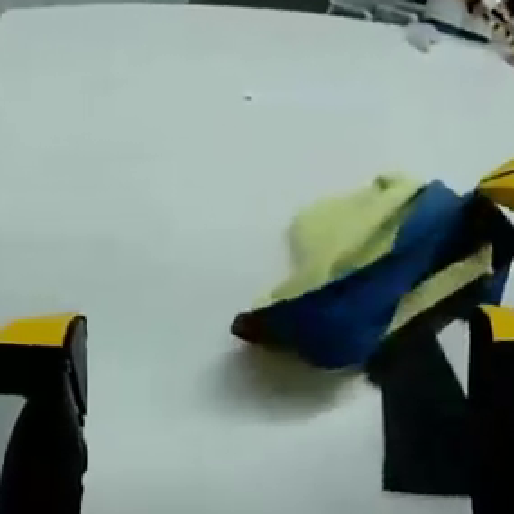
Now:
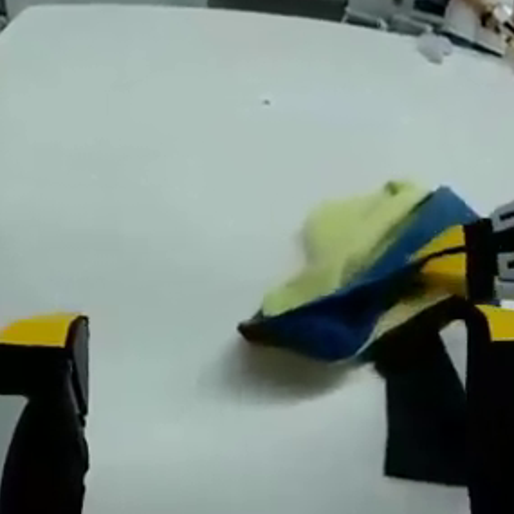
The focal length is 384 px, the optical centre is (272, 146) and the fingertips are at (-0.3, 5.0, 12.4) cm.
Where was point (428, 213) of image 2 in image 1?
[421, 208]
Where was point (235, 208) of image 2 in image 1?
[220, 206]
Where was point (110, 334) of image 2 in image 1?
[106, 342]
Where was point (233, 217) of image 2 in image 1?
[219, 216]
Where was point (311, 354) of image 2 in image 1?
[307, 359]
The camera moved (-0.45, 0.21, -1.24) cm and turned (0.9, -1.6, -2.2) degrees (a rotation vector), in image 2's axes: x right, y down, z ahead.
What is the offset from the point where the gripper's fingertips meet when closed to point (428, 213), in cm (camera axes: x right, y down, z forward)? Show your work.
Same point in image 1: (421, 208)
Lens distortion: too large to triangulate
Depth by eye ≈ 32.0 cm
Right of the camera ≈ 14.0 cm
Down from the camera ≈ 6.0 cm
Offset = (right, down, depth) - fingertips = (14.0, 6.0, 32.0) - (-0.3, 5.0, 12.4) = (14.3, 1.0, 19.6) cm
Between the fingers? no
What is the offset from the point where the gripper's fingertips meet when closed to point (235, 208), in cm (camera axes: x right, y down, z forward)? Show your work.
Same point in image 1: (220, 206)
Lens distortion: small
Without the rotation = (220, 206) rotated by (-0.9, 1.6, 2.2) degrees = (228, 210)
Parallax in x = 228 - 235 = -7 px, too small to triangulate
Depth by eye ≈ 34.6 cm
Right of the camera = (x - centre x) × depth / focal length = (235 - 272) × 34.6 / 384 = -3.3 cm
Down from the camera = (y - centre y) × depth / focal length = (208 - 146) × 34.6 / 384 = 5.6 cm
Offset = (right, down, depth) - fingertips = (-3.3, 5.6, 34.6) - (-0.3, 5.0, 12.4) = (-3.0, 0.6, 22.2) cm
Between the fingers? no
